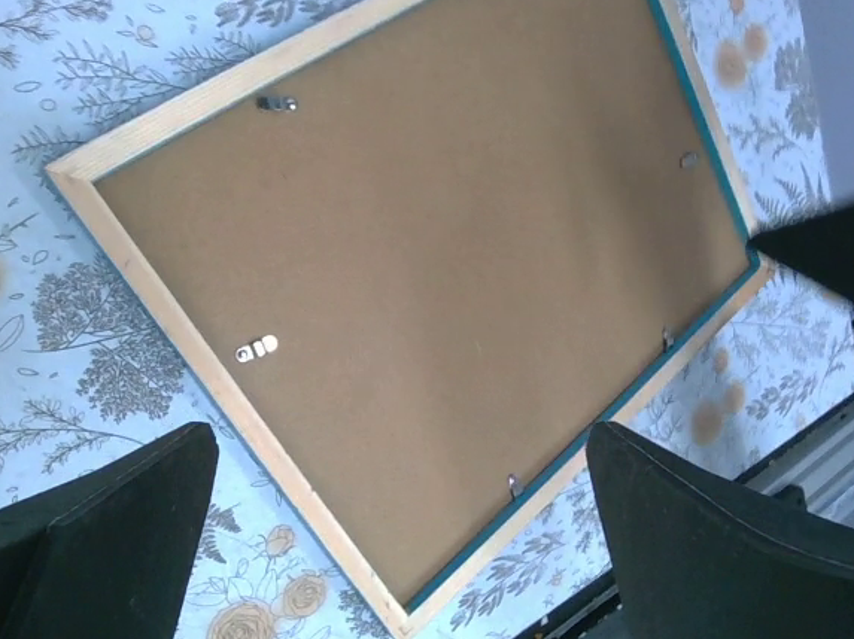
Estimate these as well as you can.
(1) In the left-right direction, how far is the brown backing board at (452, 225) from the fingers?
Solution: 0.026 m to the right
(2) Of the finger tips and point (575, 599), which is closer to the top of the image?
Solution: the finger tips
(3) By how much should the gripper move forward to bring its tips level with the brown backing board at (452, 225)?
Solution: 0.248 m
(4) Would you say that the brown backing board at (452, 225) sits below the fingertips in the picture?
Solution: no
